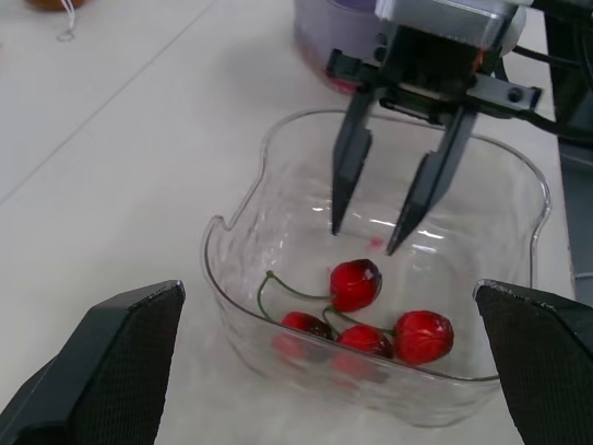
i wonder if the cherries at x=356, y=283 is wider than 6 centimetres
Nope.
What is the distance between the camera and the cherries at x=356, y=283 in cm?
The image puts the cherries at x=356, y=283 at a depth of 23.1 centimetres.
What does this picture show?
A robot gripper reaches into a clear, wavy-rimmed bowl holding shiny red cherries with green stems, on a white surface.
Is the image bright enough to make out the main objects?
Yes, it is bright enough to see the main objects clearly.
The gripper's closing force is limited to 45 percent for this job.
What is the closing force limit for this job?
The closing force limit is 45 percent.
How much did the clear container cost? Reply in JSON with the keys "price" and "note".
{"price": null, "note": "The price can't be told from the photo."}
